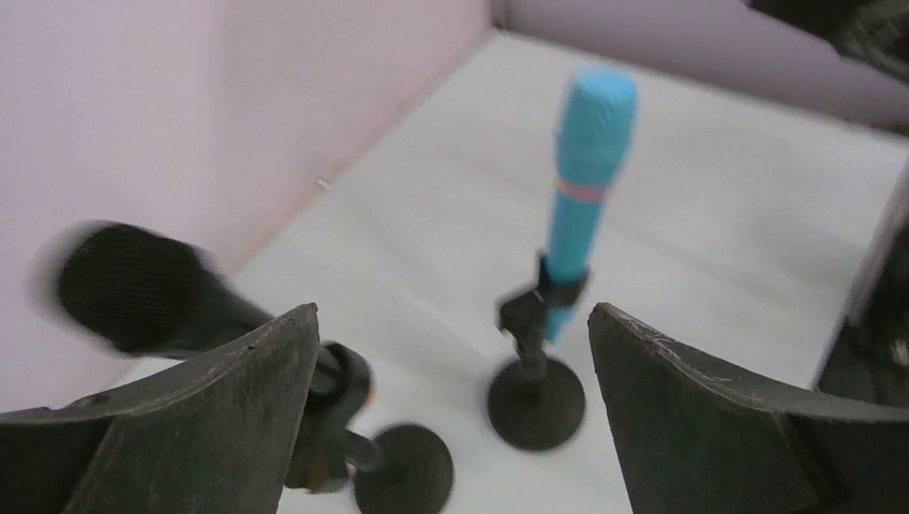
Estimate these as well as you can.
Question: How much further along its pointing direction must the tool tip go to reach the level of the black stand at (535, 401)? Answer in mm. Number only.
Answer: 125

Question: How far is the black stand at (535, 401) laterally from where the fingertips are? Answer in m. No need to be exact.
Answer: right: 0.09

